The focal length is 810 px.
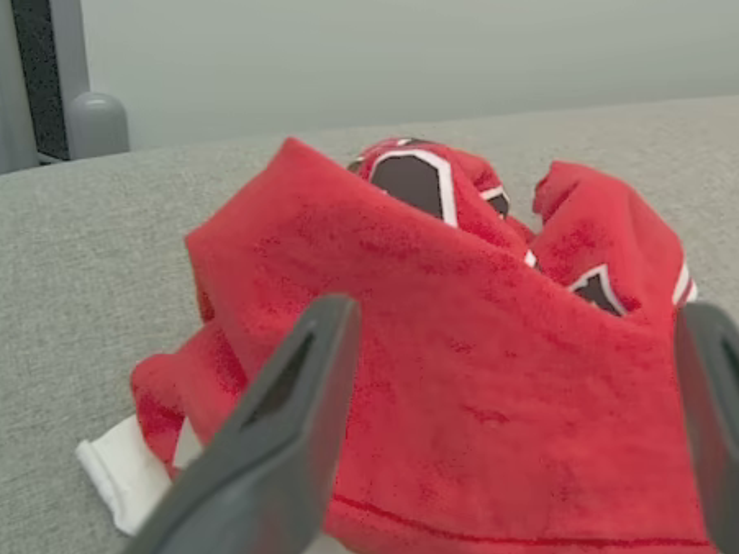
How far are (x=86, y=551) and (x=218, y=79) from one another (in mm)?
492

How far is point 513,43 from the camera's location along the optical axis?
28.99 inches

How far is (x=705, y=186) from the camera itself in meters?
0.373

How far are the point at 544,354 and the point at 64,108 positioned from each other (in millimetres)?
558

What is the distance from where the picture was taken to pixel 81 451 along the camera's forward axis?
0.768 feet

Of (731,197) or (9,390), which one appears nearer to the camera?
(9,390)

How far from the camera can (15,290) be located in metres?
0.301

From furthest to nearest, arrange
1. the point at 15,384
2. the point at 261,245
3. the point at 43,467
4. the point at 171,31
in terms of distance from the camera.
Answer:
the point at 171,31, the point at 15,384, the point at 43,467, the point at 261,245

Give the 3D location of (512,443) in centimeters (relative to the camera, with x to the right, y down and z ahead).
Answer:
(2.6, 3.0, 14.4)

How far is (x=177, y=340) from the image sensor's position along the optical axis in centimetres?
27.7

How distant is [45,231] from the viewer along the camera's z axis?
1.078 ft

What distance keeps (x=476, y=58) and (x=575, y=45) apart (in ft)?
0.372

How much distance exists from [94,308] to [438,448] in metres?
0.177

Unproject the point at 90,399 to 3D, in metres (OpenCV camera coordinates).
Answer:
(-0.083, 0.037, 0.261)

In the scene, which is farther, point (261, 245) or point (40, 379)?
point (40, 379)

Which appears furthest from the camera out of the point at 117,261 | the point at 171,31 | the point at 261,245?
the point at 171,31

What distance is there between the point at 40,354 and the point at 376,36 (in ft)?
1.556

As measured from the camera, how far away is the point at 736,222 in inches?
13.61

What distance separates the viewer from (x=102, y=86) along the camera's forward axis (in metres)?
0.625

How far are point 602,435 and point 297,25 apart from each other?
0.564 metres

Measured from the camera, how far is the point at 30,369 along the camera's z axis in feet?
0.893

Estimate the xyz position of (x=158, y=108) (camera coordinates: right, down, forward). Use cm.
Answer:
(-15.9, -12.9, 65.3)

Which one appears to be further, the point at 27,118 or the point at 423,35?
the point at 423,35
